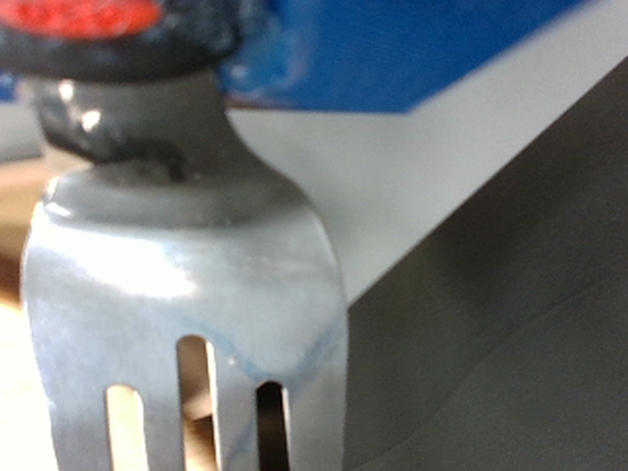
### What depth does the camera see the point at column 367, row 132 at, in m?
approx. 0.179 m

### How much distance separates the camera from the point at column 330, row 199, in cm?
approx. 19.4 cm

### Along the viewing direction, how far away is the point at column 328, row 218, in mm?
approx. 199 mm

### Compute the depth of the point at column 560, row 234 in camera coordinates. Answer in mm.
approx. 317 mm

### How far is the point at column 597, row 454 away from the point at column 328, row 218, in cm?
approx. 18.5 cm

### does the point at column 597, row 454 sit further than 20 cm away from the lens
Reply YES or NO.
YES

